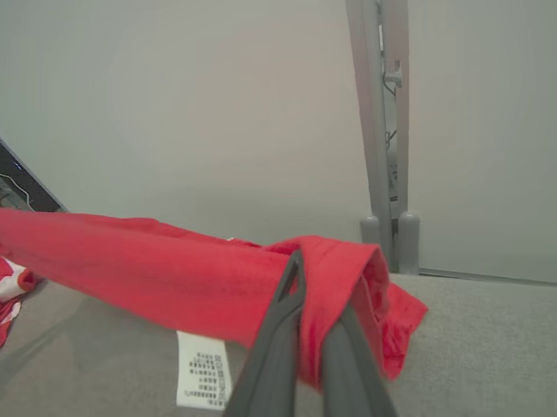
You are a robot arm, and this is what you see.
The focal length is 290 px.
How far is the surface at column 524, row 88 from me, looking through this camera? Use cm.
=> 33 cm from the camera.
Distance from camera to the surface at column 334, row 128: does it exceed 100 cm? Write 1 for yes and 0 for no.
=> 0
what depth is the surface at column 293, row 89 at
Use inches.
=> Looks like 17 in.
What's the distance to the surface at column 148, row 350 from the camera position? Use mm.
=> I'd estimate 277 mm.
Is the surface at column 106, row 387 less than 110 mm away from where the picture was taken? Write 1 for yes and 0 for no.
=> 0
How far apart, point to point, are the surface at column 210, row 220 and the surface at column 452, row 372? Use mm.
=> Estimated: 619 mm.
